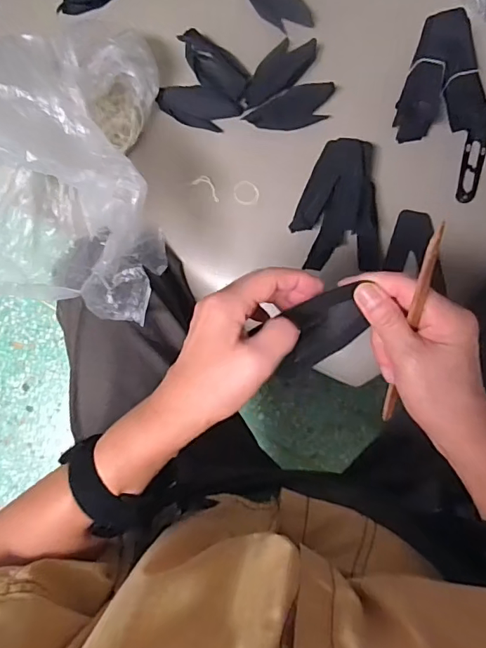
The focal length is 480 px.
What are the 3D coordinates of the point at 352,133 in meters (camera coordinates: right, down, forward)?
(0.129, -0.224, 0.555)

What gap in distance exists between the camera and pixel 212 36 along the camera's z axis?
22.69 inches

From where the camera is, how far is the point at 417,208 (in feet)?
1.82

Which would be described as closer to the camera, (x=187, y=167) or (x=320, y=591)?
(x=320, y=591)

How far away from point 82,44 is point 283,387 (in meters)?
0.65

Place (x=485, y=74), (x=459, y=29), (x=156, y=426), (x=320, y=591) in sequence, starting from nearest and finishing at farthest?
(x=320, y=591), (x=156, y=426), (x=459, y=29), (x=485, y=74)

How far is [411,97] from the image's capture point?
0.52 m

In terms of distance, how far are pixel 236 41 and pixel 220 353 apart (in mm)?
455

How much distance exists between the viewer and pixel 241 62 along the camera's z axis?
56.2 cm

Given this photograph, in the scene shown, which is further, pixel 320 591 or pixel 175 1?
pixel 175 1

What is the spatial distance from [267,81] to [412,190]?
0.706 feet

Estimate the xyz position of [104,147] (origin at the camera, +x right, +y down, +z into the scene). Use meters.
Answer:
(-0.125, -0.160, 0.417)

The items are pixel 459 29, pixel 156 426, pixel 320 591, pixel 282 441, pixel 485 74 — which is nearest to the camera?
pixel 320 591

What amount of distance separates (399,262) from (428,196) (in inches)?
3.49

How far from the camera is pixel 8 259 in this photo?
514 mm

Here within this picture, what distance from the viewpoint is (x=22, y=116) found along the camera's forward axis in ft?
1.31

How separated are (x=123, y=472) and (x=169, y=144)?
16.12 inches

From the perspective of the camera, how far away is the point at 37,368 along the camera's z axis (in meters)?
0.94

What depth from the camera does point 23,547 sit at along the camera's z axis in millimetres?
301

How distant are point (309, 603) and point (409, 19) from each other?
0.62 metres

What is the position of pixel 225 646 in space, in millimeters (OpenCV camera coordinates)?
(-9, 157, 246)

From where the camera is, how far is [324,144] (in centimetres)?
54.9

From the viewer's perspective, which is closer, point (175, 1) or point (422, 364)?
point (422, 364)
